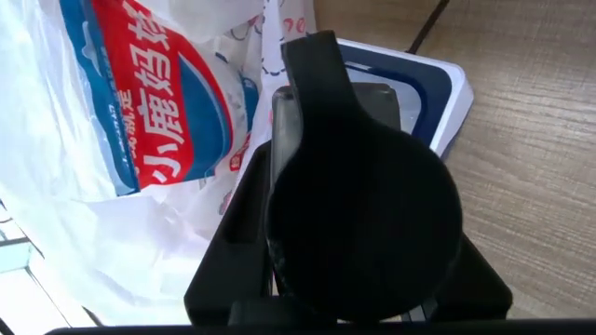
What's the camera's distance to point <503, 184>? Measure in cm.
18.5 centimeters
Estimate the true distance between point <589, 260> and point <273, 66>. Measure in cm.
20.9 centimeters
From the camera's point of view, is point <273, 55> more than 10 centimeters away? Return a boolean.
true
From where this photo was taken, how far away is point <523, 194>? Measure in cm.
17.9 centimeters
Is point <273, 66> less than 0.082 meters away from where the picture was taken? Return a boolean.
false
